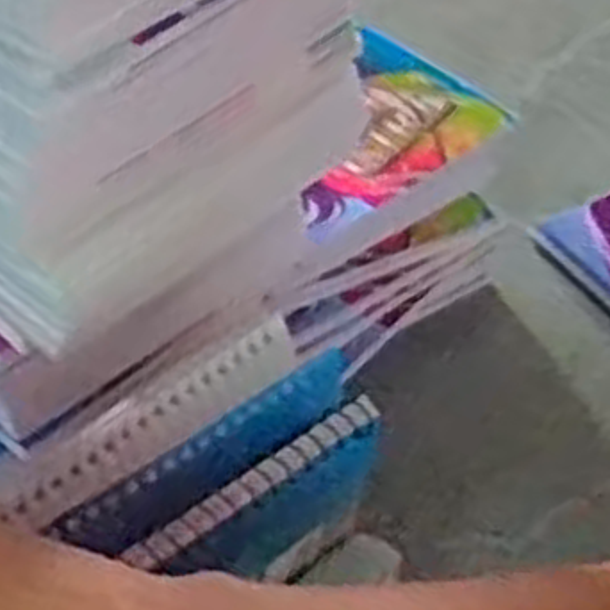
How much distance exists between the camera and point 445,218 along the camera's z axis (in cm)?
64.3

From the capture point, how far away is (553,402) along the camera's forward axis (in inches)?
25.79

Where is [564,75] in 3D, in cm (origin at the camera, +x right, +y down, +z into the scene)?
(17.2, -15.2, 85.7)

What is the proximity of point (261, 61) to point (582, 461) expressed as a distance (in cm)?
30.5

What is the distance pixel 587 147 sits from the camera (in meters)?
0.82

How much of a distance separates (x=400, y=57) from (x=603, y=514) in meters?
0.25

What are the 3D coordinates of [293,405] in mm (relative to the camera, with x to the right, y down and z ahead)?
(-3, 30, 406)

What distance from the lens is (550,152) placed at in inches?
32.61

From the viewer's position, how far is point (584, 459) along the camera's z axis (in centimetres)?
63.3

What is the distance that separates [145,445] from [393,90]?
305mm

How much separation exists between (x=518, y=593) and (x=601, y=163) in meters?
0.51

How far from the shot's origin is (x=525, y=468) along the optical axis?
626 millimetres

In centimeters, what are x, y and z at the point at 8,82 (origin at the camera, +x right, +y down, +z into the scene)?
(-7.7, -5.8, 34.0)

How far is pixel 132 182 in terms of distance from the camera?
0.39 metres

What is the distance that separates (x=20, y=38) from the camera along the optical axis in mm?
329

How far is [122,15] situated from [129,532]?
14.5 centimetres

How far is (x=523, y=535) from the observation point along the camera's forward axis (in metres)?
0.60
